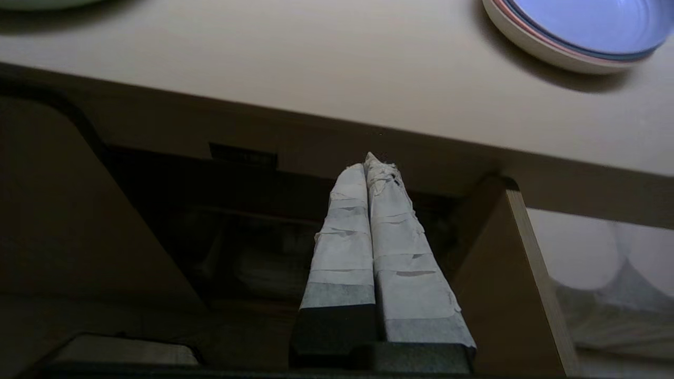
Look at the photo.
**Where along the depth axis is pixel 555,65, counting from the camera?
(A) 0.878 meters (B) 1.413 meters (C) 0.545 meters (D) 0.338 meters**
D

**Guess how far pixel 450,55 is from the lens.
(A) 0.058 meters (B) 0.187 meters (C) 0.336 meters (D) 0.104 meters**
C

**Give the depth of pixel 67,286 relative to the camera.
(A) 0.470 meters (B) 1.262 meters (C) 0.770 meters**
C

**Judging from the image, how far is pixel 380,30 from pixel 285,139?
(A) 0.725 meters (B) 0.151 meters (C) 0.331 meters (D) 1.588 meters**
B

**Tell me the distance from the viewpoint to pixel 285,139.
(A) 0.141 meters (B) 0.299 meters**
B

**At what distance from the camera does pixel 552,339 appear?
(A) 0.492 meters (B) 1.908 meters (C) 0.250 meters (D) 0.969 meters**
C

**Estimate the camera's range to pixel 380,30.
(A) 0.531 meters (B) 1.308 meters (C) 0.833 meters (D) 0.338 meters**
D

